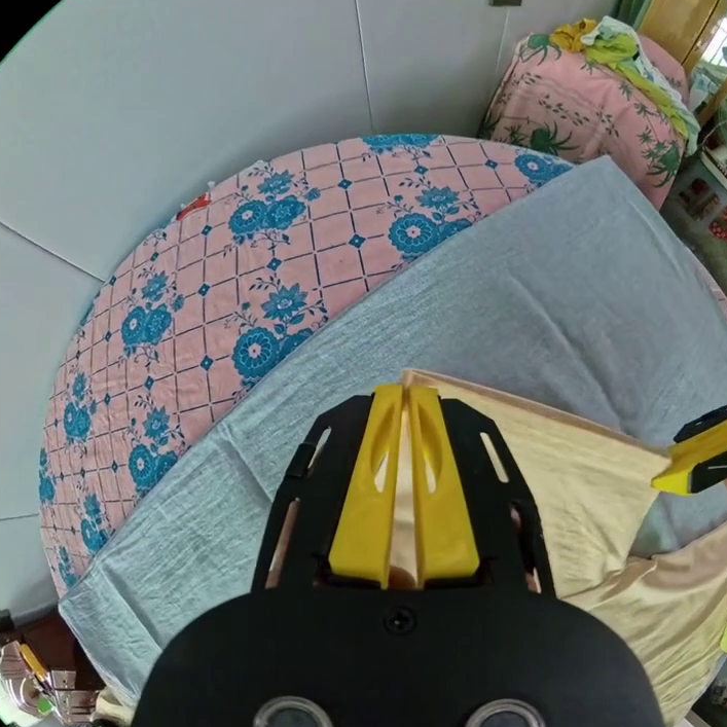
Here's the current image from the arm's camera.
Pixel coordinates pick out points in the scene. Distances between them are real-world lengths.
line length the spot at pixel (372, 359) to the spot at pixel (402, 244):
12.6 cm
the spot at pixel (165, 460) vs the spot at pixel (640, 371) farther:
the spot at pixel (165, 460)
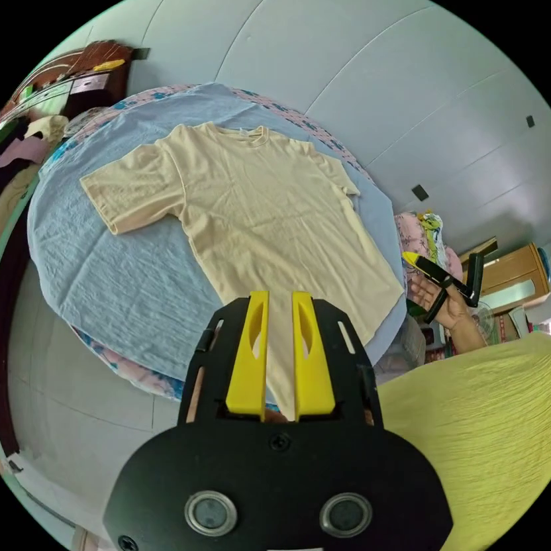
line length the spot at pixel (240, 214) to the spot at pixel (404, 202):
176.6 cm
the spot at pixel (370, 309) vs the spot at pixel (200, 248) farther:
the spot at pixel (370, 309)
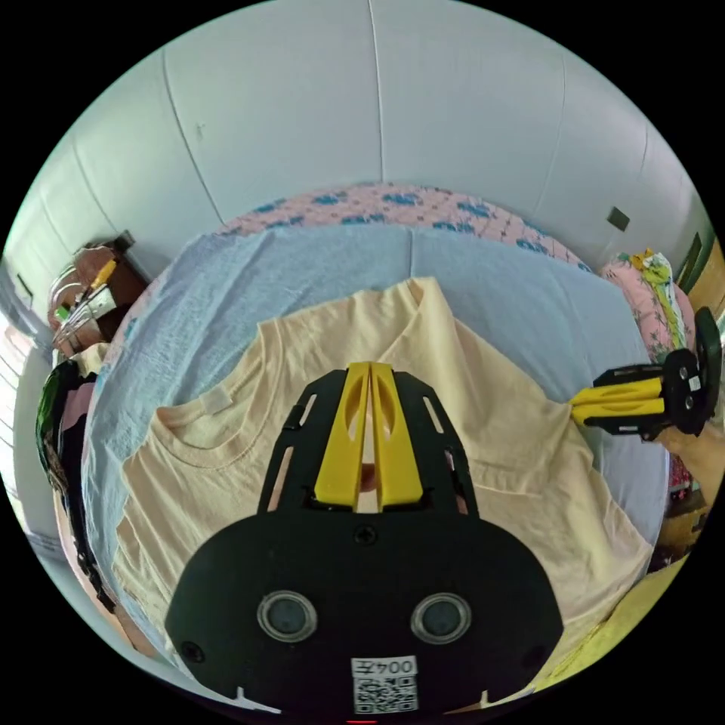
line length the spot at pixel (250, 501) to the spot at pixel (220, 468):
5.5 cm
the spot at pixel (250, 501) vs the spot at pixel (249, 220) farther:
the spot at pixel (249, 220)
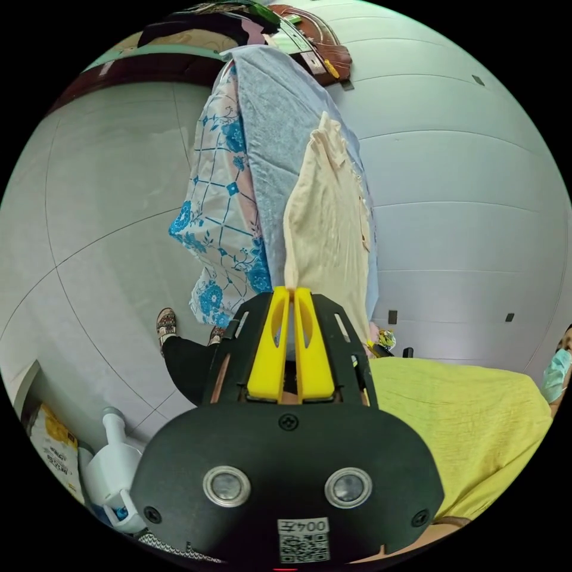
line length the spot at pixel (245, 358) to the spot at pixel (379, 325):
211.1 cm
the spot at pixel (167, 194) vs the spot at pixel (332, 370) farther:
the spot at pixel (167, 194)
